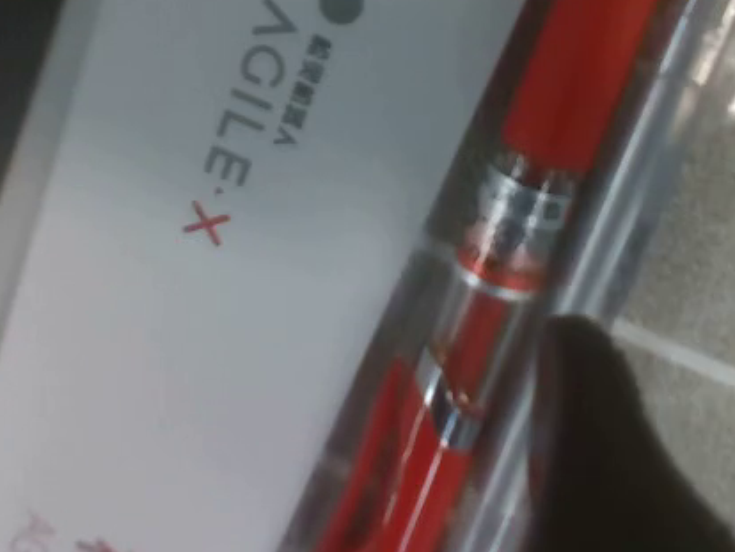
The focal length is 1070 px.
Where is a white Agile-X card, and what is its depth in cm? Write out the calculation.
Location: (258, 190)
Edges: (53, 137), (403, 265)
Apparent size = √((403 − 53)² + (265 − 137)²) = 373 px
True size ≈ 5.3 cm
Depth = focal length × true size / apparent size = 1070 × 5.3 / 373 = 15.2 cm
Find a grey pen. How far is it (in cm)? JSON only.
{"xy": [700, 48], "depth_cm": 13.4}
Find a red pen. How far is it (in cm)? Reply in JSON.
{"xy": [586, 48], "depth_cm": 13.3}
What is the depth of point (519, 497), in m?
0.161
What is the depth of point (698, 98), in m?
0.136
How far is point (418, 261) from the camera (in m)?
0.149
